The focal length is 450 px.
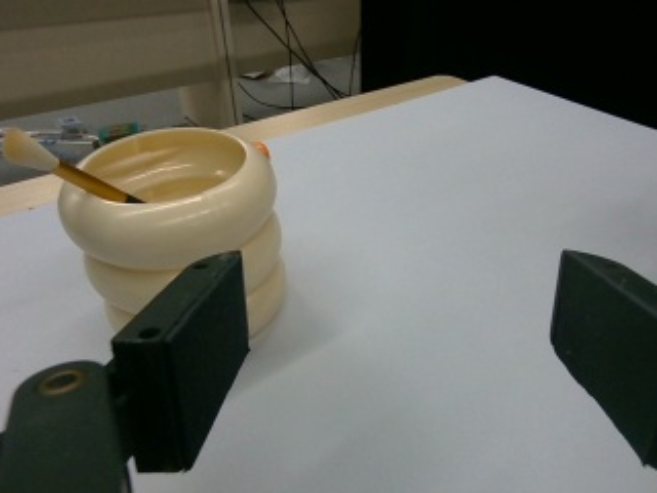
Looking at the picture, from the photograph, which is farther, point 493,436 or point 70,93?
point 70,93

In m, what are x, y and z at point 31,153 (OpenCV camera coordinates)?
(-0.114, -0.036, 0.180)

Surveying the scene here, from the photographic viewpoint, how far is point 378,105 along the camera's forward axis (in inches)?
24.03

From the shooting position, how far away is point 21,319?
0.281 m

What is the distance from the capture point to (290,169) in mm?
423

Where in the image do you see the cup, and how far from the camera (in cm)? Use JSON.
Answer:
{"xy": [175, 235], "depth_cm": 19.8}

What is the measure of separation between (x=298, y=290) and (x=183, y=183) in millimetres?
98

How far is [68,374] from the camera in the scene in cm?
6.7

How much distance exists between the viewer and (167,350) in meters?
0.068

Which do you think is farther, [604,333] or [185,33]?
[185,33]

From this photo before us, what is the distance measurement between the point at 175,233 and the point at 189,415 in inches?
5.32

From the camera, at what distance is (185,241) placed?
0.199m

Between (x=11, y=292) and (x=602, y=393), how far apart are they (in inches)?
13.20

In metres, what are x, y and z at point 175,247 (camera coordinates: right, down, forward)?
(-0.066, 0.000, 0.200)

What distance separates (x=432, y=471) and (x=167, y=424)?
164 millimetres

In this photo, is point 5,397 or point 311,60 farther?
point 311,60

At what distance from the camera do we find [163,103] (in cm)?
226.4

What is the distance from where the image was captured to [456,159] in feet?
1.451
